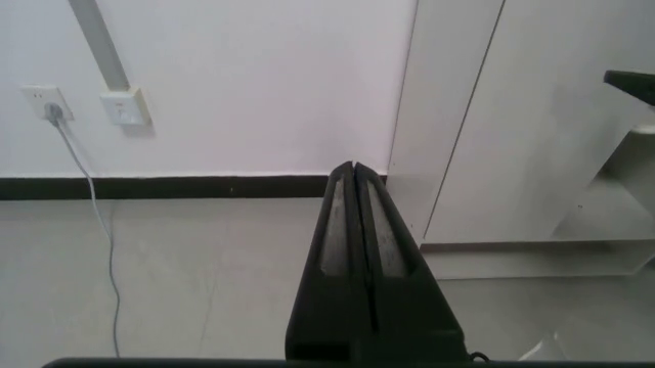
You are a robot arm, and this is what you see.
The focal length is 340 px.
Depth ordering question: point column 571, row 71 in front of point column 623, row 350 relative to the camera? (yes/no)
Answer: Yes
Depth ordering question: point column 586, row 275 in front of point column 510, row 234 relative to the camera? (yes/no)
Answer: No
Depth ordering question: point column 342, row 36 in front of point column 606, row 138 relative to the camera? (yes/no)
Answer: No
